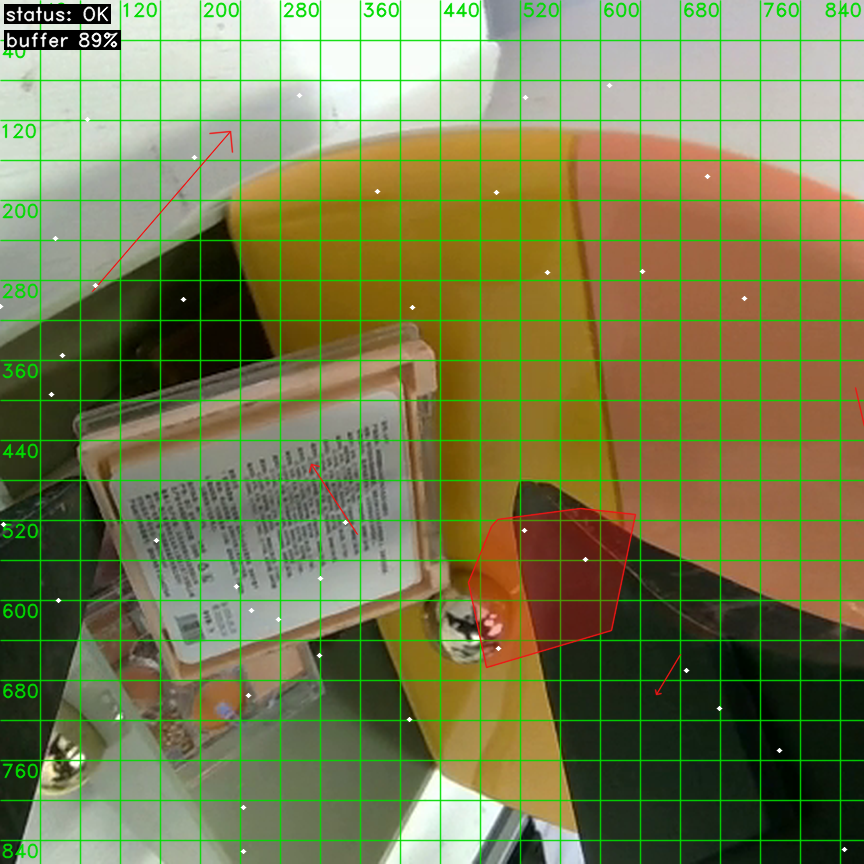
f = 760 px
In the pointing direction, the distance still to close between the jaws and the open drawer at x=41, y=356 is 0.022 m.
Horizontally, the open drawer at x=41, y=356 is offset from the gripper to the left.
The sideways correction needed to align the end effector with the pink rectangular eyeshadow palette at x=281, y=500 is 0.005 m left.
